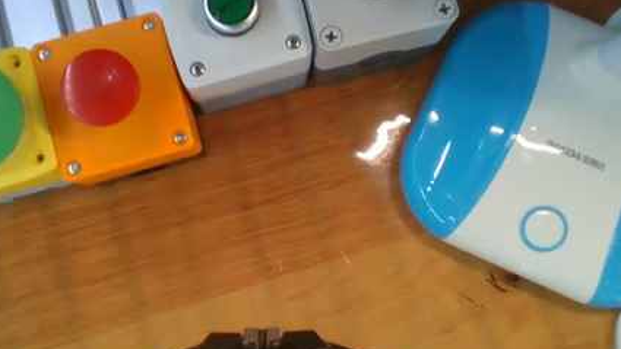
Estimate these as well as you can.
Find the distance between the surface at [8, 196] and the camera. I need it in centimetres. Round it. 38
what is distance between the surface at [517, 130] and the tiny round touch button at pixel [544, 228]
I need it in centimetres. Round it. 6
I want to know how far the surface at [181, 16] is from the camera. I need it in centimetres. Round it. 34
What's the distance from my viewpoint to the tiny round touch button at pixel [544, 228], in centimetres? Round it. 38
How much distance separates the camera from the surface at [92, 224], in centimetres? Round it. 40
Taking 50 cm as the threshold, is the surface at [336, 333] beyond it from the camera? no
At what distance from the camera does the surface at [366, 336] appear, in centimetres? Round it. 40
